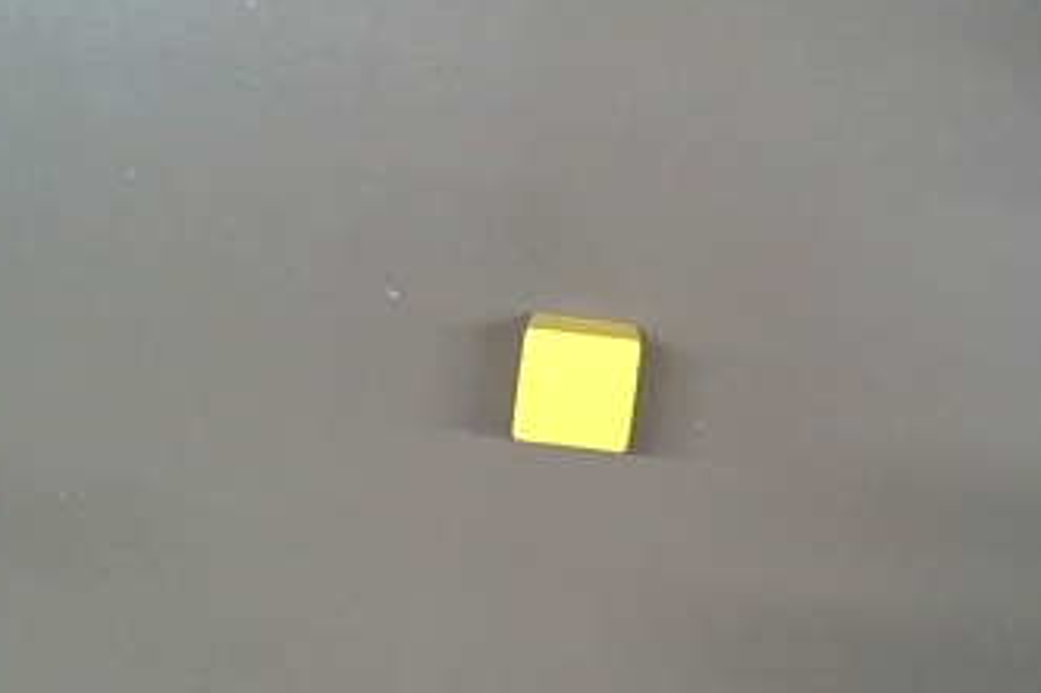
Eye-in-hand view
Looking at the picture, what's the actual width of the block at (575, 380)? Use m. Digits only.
0.056

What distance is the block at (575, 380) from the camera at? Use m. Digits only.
0.515

